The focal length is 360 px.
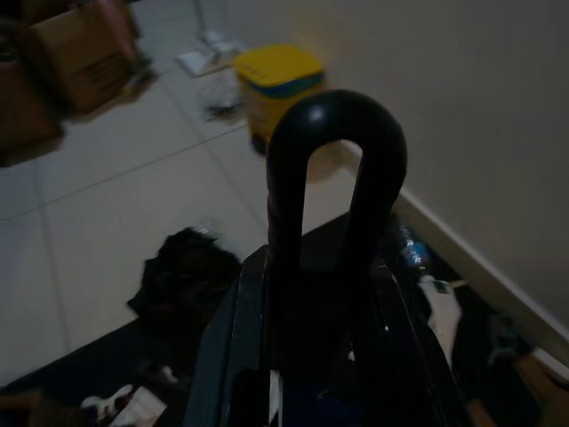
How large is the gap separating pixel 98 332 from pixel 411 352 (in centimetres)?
85.6

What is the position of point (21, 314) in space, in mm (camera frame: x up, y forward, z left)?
(-230, 805, 608)

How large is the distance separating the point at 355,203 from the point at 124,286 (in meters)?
0.871

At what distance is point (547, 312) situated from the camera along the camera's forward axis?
2.153 feet

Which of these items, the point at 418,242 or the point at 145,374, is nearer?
the point at 145,374

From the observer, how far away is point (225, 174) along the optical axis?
1.039 metres

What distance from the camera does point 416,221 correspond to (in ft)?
2.831

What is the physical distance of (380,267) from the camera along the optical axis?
0.087 meters

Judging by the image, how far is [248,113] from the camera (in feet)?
3.430

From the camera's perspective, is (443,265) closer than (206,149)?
Yes

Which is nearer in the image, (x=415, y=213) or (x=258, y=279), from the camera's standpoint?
(x=258, y=279)

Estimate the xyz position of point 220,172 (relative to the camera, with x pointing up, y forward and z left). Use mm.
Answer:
(126, 1049, 192)

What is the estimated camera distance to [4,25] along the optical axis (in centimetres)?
103.1

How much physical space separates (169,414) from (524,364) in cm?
66.5

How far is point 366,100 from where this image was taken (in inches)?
2.68

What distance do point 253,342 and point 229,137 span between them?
1.133m

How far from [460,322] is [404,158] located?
767mm

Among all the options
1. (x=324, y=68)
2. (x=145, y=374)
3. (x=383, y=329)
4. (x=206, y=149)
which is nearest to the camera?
(x=383, y=329)

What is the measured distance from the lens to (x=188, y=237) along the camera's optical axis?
75.6cm

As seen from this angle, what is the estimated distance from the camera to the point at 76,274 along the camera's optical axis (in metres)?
0.856

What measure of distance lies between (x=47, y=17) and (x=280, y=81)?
78.3 centimetres

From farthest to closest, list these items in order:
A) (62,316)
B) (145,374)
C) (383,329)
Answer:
(62,316) > (145,374) > (383,329)

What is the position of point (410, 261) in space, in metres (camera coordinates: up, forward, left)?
(-0.105, 0.800, -0.281)
